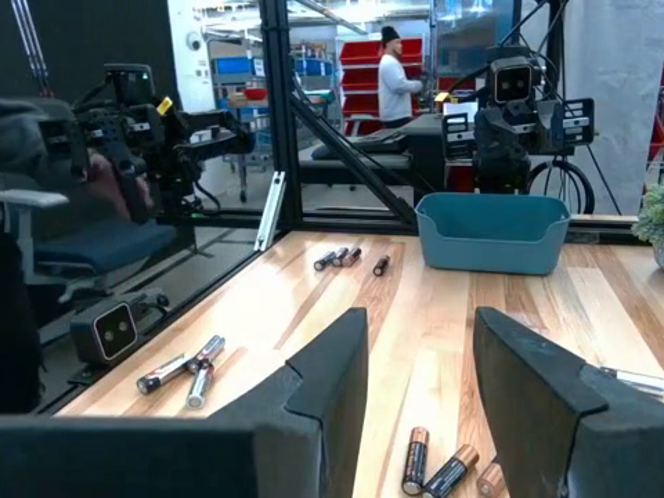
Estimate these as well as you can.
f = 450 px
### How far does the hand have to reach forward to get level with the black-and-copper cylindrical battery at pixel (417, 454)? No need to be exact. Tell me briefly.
Roughly 137mm.

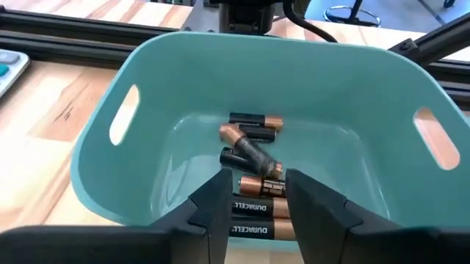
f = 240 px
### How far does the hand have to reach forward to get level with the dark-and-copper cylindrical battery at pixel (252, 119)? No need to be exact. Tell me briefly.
Roughly 113mm.

